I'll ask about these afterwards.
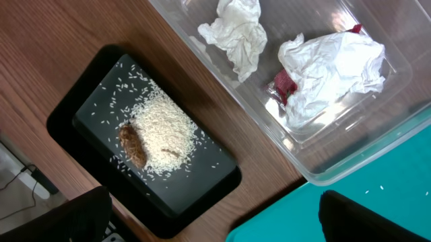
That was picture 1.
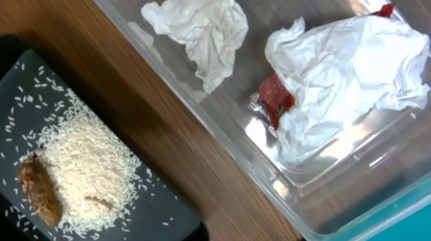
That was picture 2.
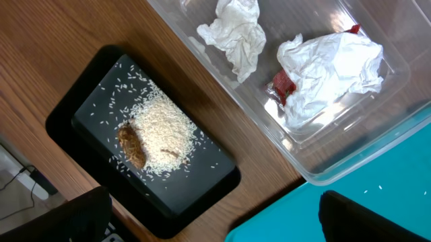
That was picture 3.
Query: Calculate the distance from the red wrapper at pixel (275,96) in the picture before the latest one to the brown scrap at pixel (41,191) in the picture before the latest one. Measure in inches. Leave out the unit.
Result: 9.6
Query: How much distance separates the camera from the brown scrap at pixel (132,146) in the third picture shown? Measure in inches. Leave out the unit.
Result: 13.6
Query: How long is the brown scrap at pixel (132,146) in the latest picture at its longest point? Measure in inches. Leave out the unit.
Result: 2.8
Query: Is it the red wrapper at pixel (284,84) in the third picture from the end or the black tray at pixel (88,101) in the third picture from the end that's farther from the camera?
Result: black tray
